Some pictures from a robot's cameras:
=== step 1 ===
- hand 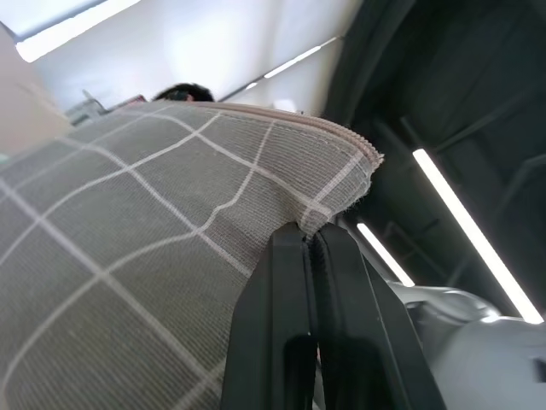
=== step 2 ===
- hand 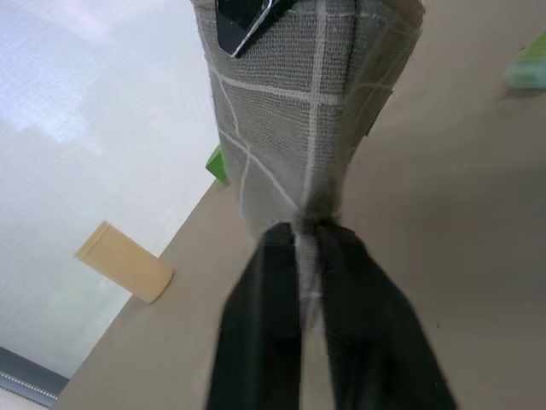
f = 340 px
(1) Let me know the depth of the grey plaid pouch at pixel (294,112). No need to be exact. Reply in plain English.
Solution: From where the picture was taken, the grey plaid pouch at pixel (294,112) is about 3 inches away.
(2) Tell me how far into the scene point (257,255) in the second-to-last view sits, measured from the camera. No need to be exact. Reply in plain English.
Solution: In camera coordinates, point (257,255) in the second-to-last view has a depth of 4 inches.
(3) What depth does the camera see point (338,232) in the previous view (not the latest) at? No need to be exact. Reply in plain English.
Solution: The distance between the lens and point (338,232) in the previous view (not the latest) is 3 inches.
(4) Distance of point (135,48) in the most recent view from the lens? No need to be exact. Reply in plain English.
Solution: Seen from the camera, point (135,48) in the most recent view lies at a depth of 29 inches.
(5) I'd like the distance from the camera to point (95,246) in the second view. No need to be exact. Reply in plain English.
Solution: Point (95,246) in the second view lies at roughly 18 inches from the camera.
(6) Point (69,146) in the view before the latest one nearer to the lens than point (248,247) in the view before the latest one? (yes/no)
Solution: No.
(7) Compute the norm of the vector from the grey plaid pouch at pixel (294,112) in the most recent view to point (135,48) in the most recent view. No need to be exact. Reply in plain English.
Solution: Measured point to point, the grey plaid pouch at pixel (294,112) in the most recent view and point (135,48) in the most recent view are 31 inches apart.
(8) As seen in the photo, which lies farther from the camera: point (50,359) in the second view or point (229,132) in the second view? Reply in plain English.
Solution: Depth comparison of point (50,359) in the second view and point (229,132) in the second view: the farther is point (50,359) in the second view.
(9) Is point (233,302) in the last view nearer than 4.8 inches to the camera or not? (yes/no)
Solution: Yes.
